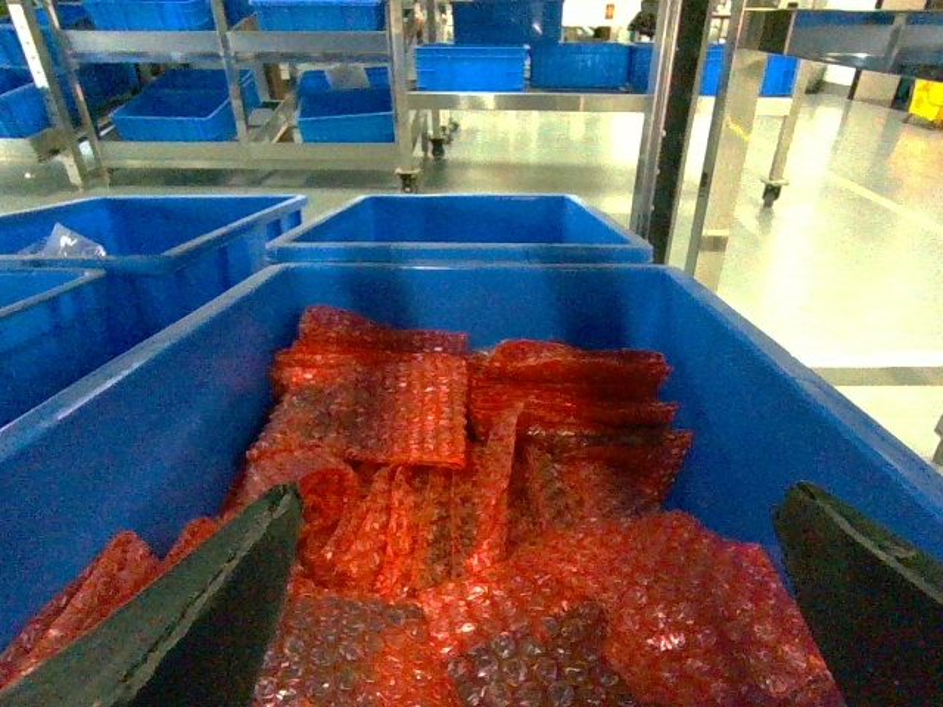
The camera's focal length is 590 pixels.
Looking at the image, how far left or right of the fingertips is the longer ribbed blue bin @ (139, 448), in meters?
0.179 meters to the left
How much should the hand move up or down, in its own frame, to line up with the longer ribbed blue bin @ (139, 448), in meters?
0.110 meters down
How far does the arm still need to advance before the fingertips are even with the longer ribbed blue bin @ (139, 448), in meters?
About 0.152 meters
